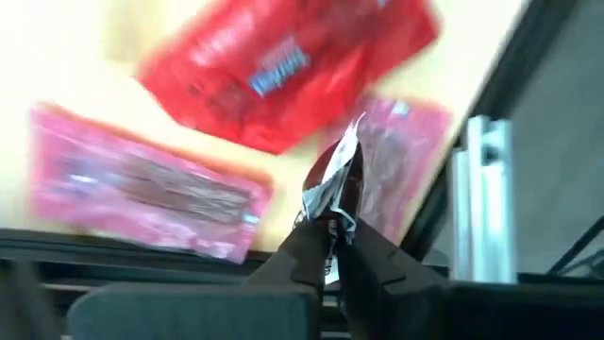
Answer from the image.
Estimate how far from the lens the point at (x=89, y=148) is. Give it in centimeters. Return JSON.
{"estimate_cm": 14.4}
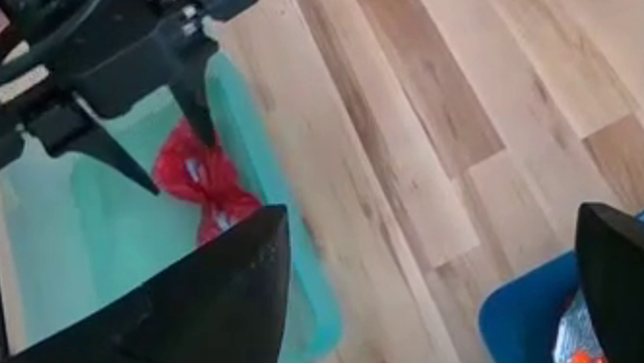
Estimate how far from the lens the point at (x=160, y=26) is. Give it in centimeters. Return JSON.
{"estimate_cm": 29.7}
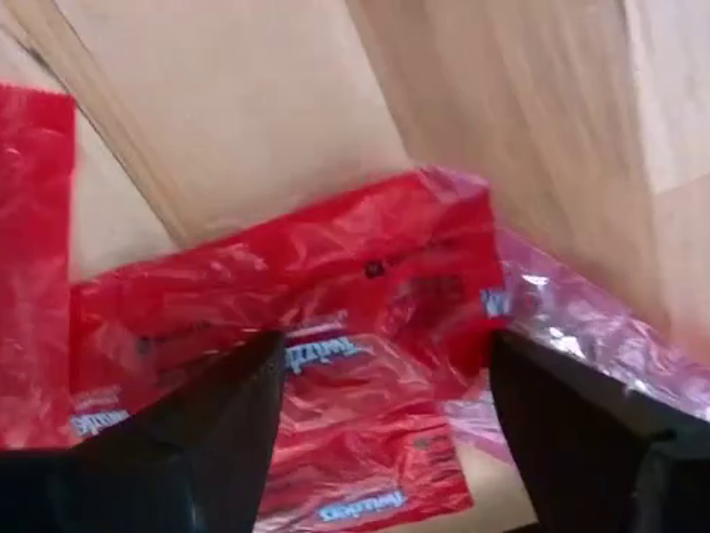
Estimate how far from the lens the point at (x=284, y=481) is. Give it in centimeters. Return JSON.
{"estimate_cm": 12.9}
